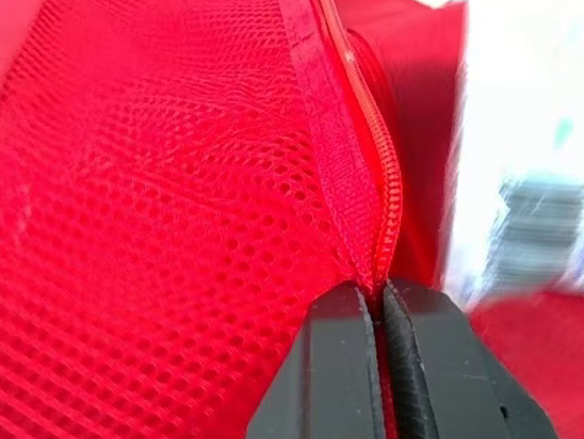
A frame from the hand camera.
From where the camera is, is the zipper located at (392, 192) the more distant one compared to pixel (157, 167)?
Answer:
no
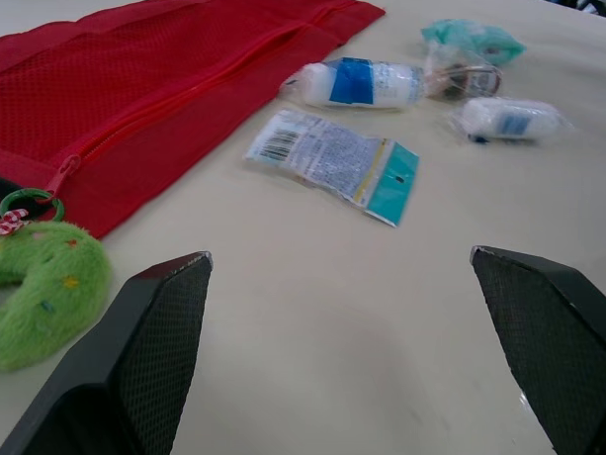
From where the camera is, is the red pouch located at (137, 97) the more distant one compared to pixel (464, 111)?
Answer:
no
